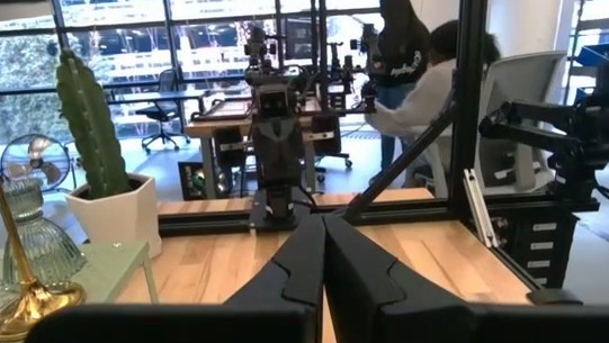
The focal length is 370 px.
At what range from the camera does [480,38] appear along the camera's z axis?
0.678m

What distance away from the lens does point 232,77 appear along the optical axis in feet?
15.235

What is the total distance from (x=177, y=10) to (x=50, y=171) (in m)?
2.401

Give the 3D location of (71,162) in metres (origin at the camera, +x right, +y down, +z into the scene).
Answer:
(-2.503, -0.096, 3.792)

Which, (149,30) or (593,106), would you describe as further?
(149,30)

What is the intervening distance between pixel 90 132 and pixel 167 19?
4502 mm

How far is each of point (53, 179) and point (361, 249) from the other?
4.384 metres

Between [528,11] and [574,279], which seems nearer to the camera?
[574,279]

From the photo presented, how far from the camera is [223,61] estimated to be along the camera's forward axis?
459.7cm

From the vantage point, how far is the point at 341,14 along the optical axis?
4.017m

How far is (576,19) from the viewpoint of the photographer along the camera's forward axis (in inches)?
147.46

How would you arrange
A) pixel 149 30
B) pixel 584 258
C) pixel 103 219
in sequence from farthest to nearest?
pixel 149 30 → pixel 584 258 → pixel 103 219

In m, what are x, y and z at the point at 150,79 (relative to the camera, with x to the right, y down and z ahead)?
(-2.024, -1.210, 4.685)

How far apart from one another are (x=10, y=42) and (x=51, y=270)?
5607mm

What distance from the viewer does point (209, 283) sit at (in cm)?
59.6

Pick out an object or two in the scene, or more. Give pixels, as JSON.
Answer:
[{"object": "gold holder", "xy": [1, 189]}]

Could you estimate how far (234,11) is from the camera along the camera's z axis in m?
4.418

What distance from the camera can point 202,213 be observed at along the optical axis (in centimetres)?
82.2
